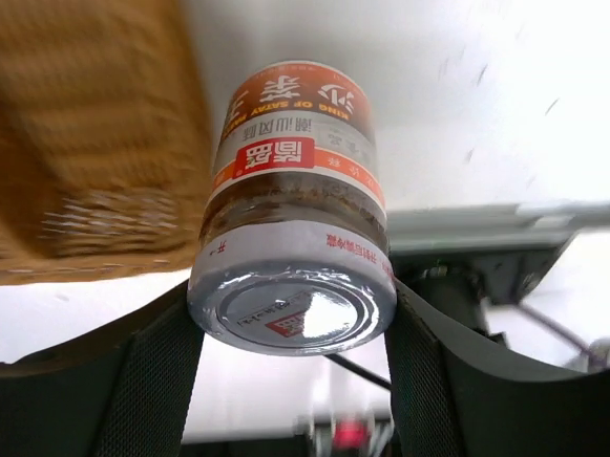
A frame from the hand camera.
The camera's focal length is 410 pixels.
1. How far into the scene is the spot at pixel x=453, y=358, counting from the camera? Report lengths in millimetres. Digits only.
76
2. Work out how far the spot at pixel x=229, y=87 is from the camera's viewpoint. Report lengths in millimetres. Digits only.
209
3. Please tell me the depth of the spot at pixel x=331, y=388 as seen from the camera. Report lengths in millimetres. Digits only.
589
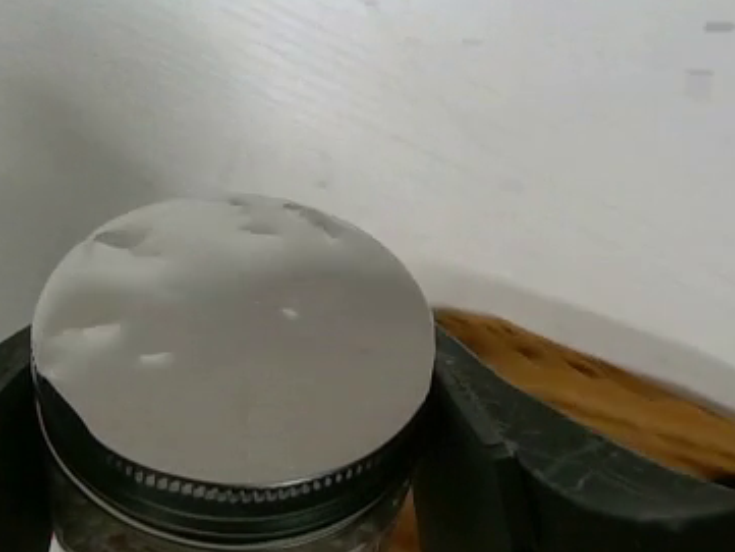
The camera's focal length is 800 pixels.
4. How far into the scene is the spot at pixel x=106, y=459, counting from the camera? Report lengths in millimetres. Digits only.
92
5. Work out how far the spot at pixel x=697, y=255 is from the camera's viewpoint. Report lengths in millimetres. Digits only.
321
6. Please tell me the depth of the spot at pixel x=485, y=445 as seen from the camera. Report lengths in millimetres. Digits only.
91
